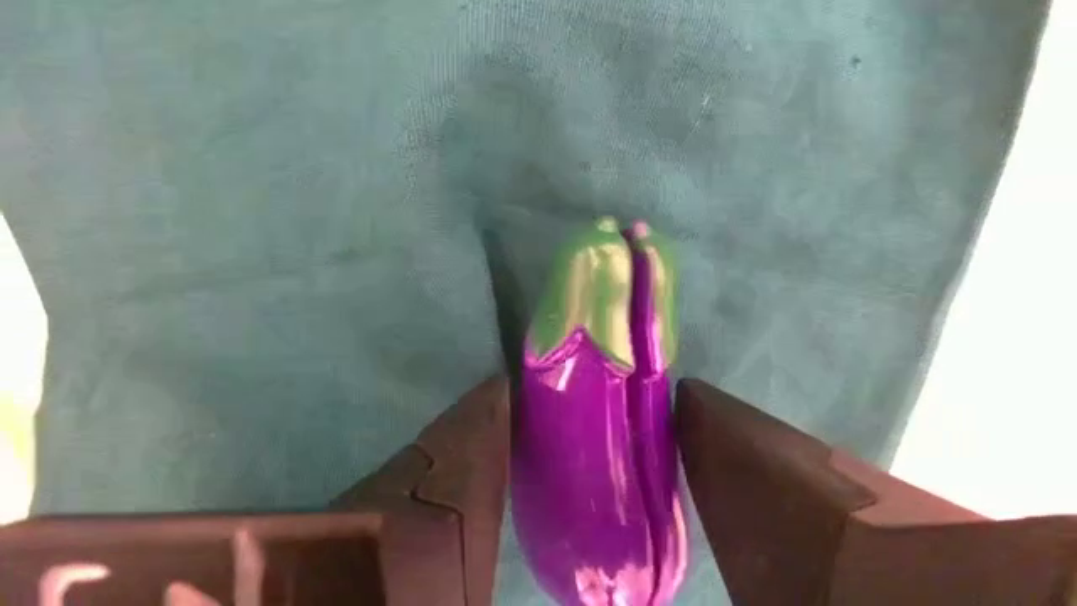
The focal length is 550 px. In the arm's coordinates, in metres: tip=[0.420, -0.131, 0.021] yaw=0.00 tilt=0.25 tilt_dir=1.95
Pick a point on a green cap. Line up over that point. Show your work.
Green cap: pixel (594, 300)
Where the gripper would land: (586, 402)
Offset right in the picture ≈ 0.001 m
Offset up in the picture ≈ 0.021 m
Picture right, in the arm's axes = (cos(yaw), sin(yaw)) = (cos(0.00), sin(0.00)) = (1.000, 0.000)
Picture up, in the arm's axes = (-sin(yaw), cos(yaw)) = (0.000, 1.000)
Move = offset right · picture right + offset up · picture up = 0.001 · (1.000, 0.000) + 0.021 · (0.000, 1.000) = (0.001, 0.021) m
Target = tip + move = (0.420, -0.131) + (0.001, 0.021) = (0.421, -0.110) m
Distance to move = √(0.001² + 0.021²) = 0.021 m
Lined up before the move (within 0.02 m)? 0.021 ≥ 0.02, so no
